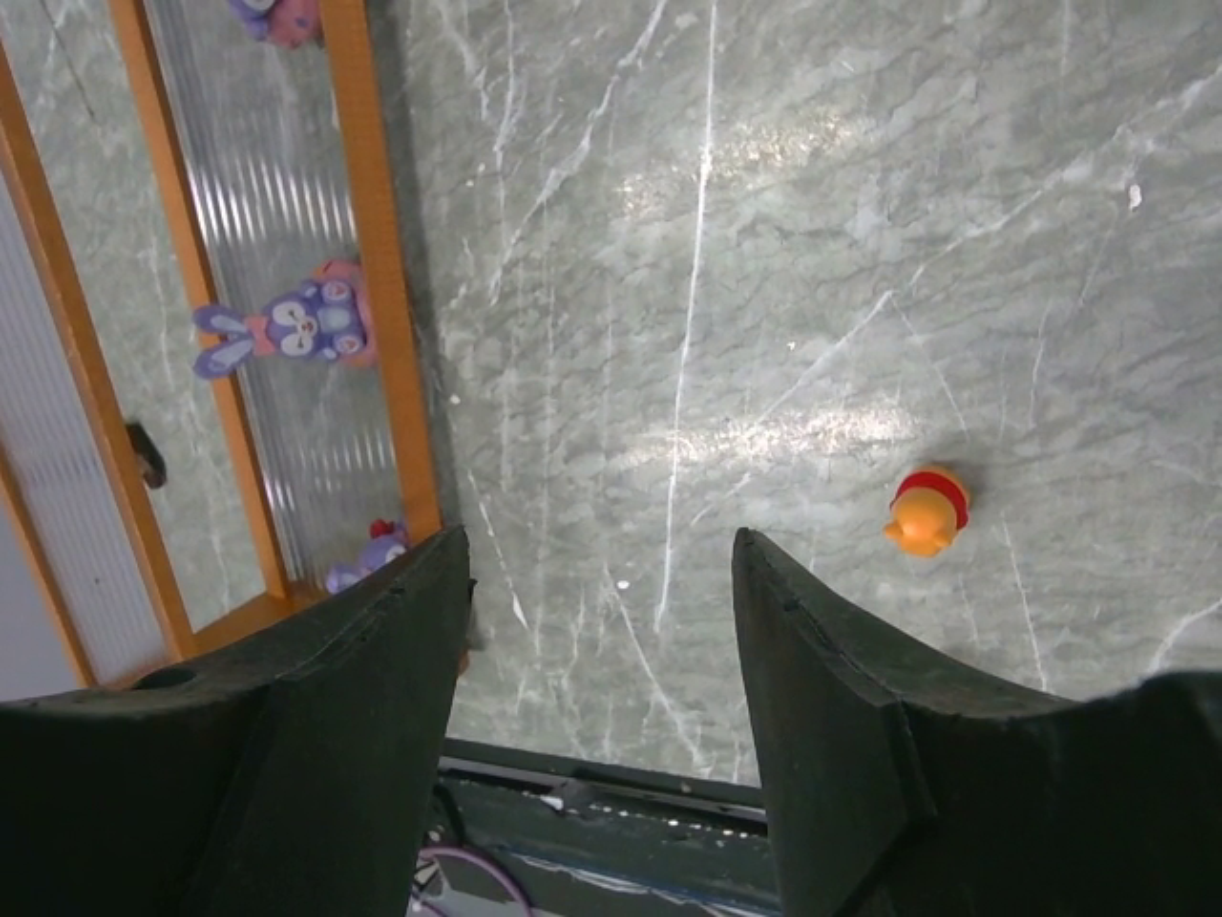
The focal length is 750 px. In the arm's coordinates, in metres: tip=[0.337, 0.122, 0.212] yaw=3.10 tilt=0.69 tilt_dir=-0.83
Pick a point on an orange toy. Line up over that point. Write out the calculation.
Orange toy: at (930, 501)
Where the gripper would land: (860, 331)
Error right in the image ~ 0.041 m
Error up in the image ~ -0.053 m
Image right, in the arm's axes = (cos(yaw), sin(yaw)) = (cos(3.10), sin(3.10)) = (-0.999, 0.042)
Image up, in the arm's axes = (-sin(yaw), cos(yaw)) = (-0.042, -0.999)
Move = error right * image right + error up * image up = 0.041 * (-0.999, 0.042) + (-0.053) * (-0.042, -0.999) = (-0.039, 0.055) m
Target = tip + move = (0.337, 0.122) + (-0.039, 0.055) = (0.298, 0.177) m
Distance to move = sqrt((-0.039)**2 + 0.055**2) = 0.067 m
Lined up to begin with (within 0.02 m)? 0.067 >= 0.02, so no
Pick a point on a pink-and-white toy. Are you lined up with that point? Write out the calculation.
Pink-and-white toy: at (319, 319)
Where the gripper would land: (860, 331)
Error right in the image ~ -0.282 m
Error up in the image ~ -0.019 m
Image right, in the arm's axes = (cos(yaw), sin(yaw)) = (cos(3.10), sin(3.10)) = (-0.999, 0.042)
Image up, in the arm's axes = (-sin(yaw), cos(yaw)) = (-0.042, -0.999)
Move = error right * image right + error up * image up = -0.282 * (-0.999, 0.042) + (-0.019) * (-0.042, -0.999) = (0.283, 0.007) m
Target = tip + move = (0.337, 0.122) + (0.283, 0.007) = (0.620, 0.129) m
Distance to move = sqrt(0.283**2 + 0.007**2) = 0.283 m
Lined up (within 0.02 m)? 0.283 >= 0.02, so no
